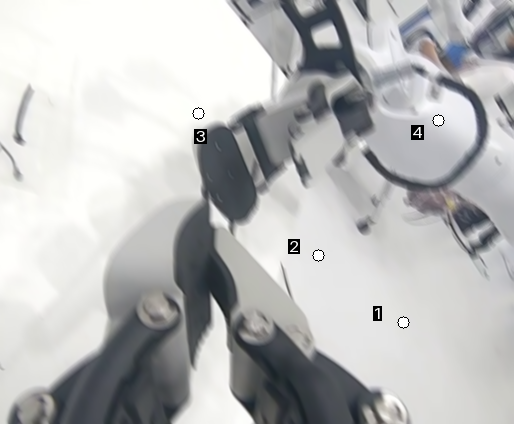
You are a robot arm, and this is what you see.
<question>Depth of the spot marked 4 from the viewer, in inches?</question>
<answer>13.1 inches</answer>
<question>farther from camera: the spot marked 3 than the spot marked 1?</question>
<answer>no</answer>
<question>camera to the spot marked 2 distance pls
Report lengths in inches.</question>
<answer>71.4 inches</answer>
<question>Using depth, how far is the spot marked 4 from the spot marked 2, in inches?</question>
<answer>59.6 inches</answer>
